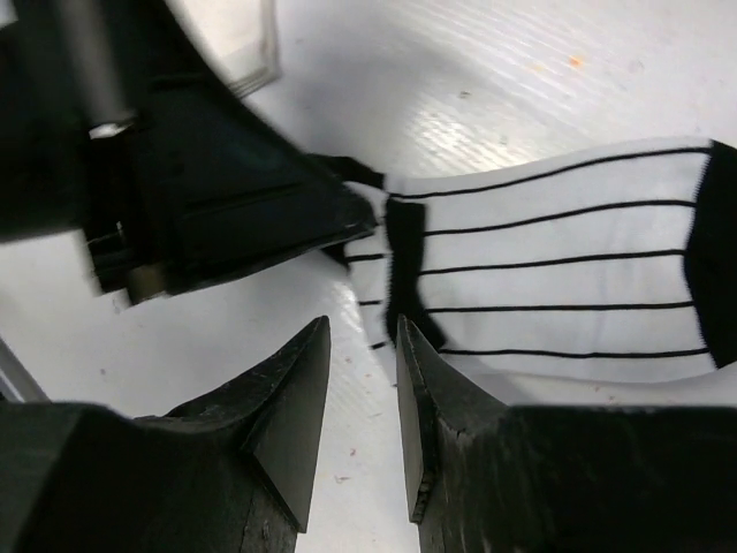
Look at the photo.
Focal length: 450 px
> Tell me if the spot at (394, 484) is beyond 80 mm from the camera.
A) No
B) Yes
B
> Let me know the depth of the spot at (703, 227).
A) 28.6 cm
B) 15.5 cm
B
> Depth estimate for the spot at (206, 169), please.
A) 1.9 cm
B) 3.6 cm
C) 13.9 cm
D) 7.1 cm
C
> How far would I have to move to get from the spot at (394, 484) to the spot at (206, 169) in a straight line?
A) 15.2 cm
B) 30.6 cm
A
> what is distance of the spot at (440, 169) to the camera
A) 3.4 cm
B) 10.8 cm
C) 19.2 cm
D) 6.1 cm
C
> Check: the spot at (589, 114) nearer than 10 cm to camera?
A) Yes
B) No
B
